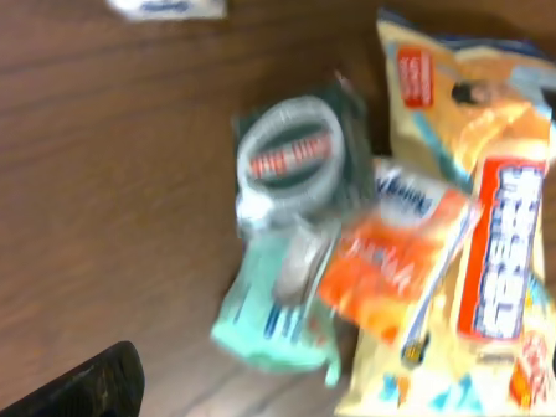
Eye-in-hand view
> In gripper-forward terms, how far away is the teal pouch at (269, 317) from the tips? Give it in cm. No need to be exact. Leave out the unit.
9
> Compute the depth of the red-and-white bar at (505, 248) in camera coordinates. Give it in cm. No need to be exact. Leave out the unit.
17
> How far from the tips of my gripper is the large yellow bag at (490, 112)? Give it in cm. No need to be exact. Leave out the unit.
13
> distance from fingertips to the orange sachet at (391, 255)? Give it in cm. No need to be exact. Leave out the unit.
8
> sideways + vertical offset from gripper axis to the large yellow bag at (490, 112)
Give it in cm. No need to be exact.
right by 6, then up by 4
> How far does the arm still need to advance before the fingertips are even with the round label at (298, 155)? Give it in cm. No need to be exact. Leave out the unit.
11
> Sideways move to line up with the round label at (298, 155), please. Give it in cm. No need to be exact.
left by 2
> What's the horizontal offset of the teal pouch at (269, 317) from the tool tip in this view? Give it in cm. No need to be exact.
left by 3
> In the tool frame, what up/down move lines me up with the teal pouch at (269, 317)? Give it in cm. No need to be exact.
down by 5
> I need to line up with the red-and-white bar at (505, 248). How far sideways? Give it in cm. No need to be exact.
right by 7
